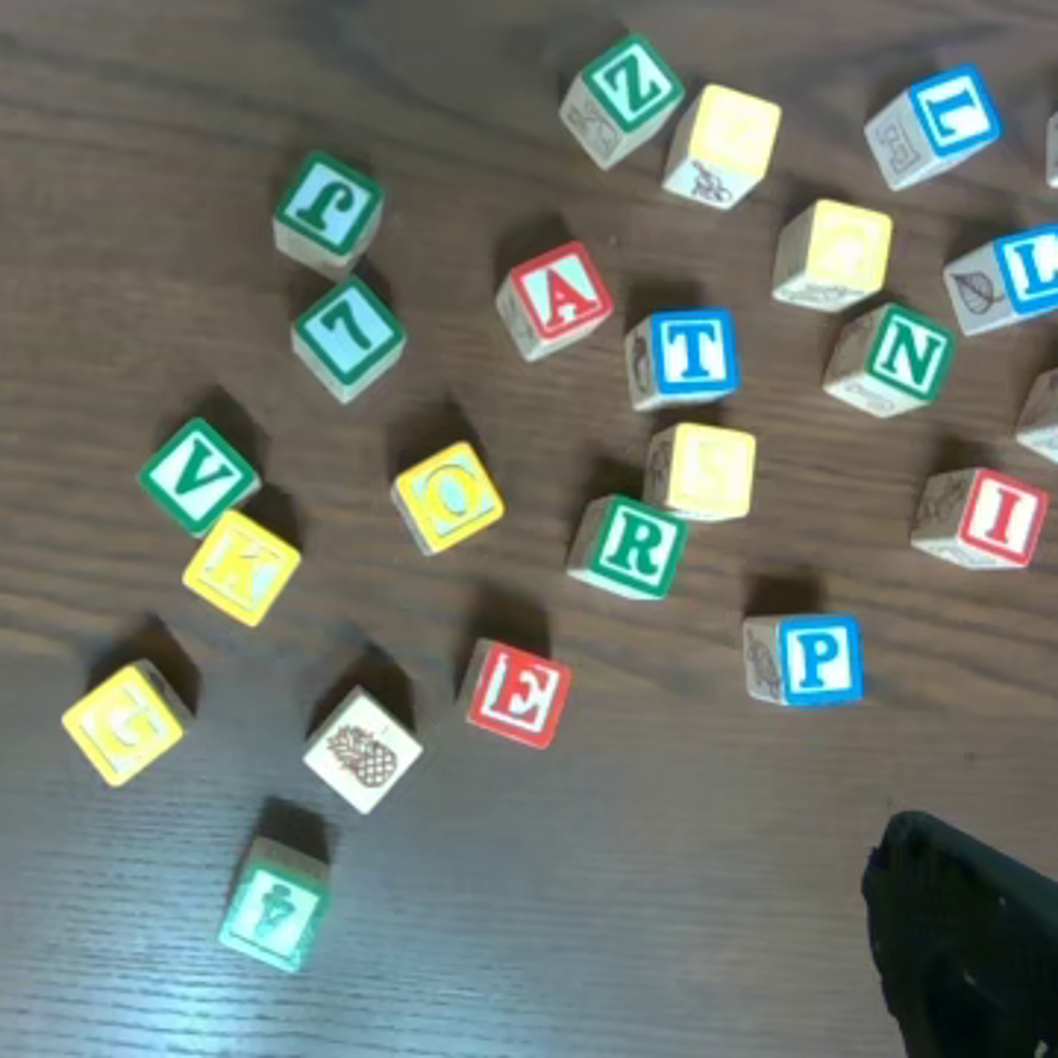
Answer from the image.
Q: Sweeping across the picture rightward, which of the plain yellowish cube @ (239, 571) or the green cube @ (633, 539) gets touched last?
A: the green cube
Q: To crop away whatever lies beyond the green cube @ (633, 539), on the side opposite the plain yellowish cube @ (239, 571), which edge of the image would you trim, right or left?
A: right
